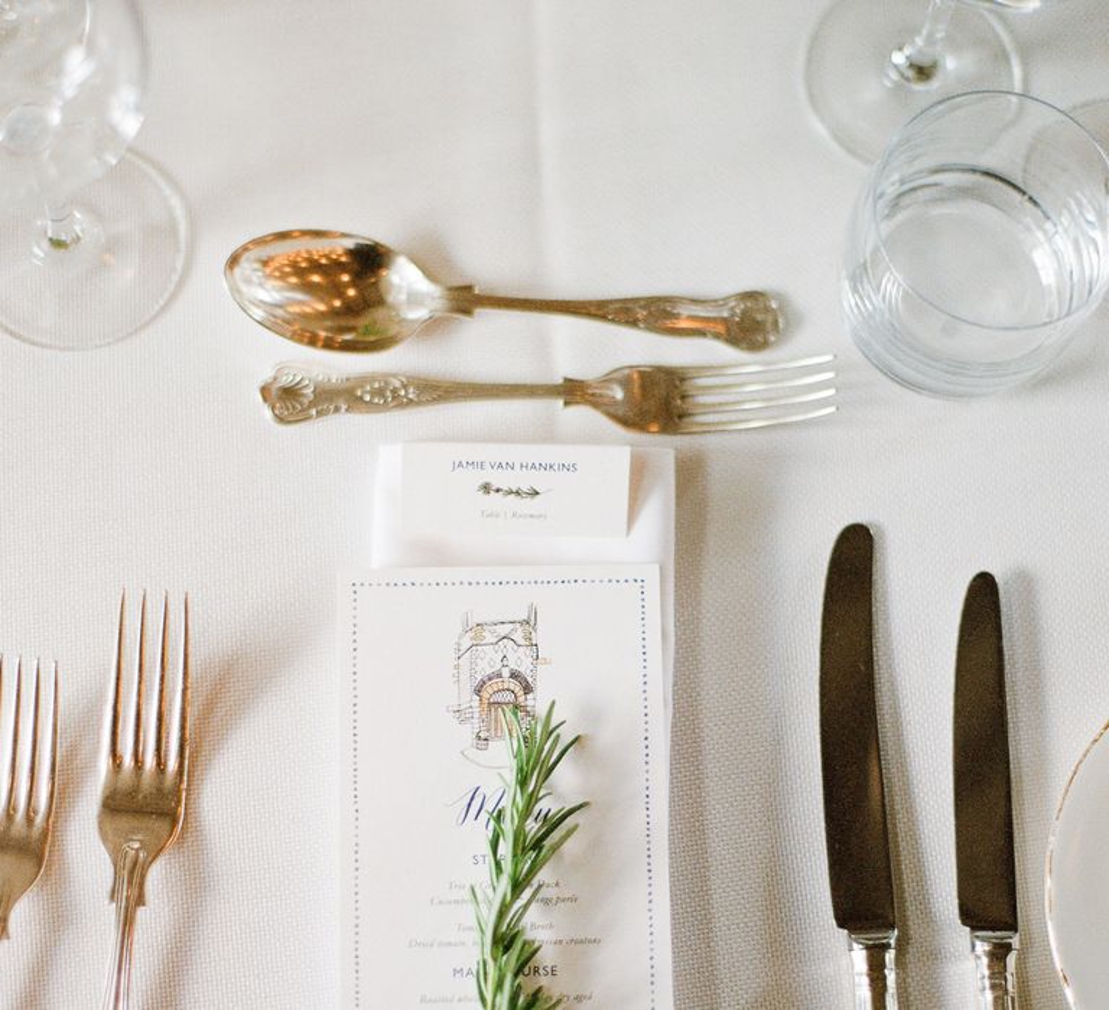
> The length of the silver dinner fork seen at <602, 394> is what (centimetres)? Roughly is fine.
18 cm
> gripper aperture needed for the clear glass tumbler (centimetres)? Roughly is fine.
8 cm
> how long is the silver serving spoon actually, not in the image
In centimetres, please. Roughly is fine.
17 cm
